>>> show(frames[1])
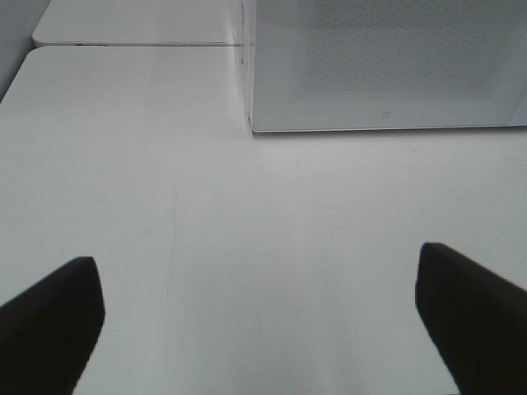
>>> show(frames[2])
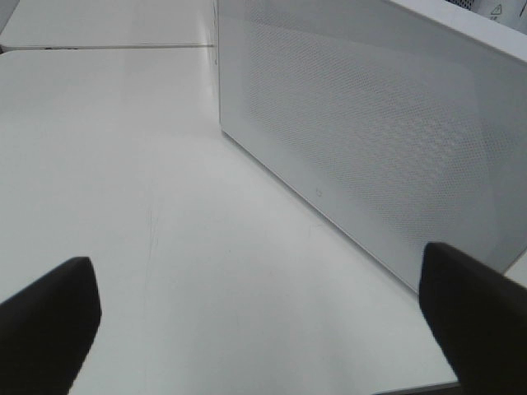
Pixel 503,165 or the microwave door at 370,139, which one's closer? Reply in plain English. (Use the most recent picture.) Pixel 503,165 is closest.
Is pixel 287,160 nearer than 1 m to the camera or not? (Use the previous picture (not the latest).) yes
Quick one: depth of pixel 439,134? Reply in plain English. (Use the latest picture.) Close to 0.294 m.
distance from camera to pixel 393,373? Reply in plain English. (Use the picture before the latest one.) Pixel 393,373 sits about 0.351 m away.
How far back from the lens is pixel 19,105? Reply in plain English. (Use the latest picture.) Pixel 19,105 sits about 0.574 m away.
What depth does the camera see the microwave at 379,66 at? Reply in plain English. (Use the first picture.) I'd estimate 0.469 m.
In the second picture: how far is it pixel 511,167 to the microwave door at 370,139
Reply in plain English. It comes to 0.111 m.
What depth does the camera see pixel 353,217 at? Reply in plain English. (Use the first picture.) Maybe 0.463 m.
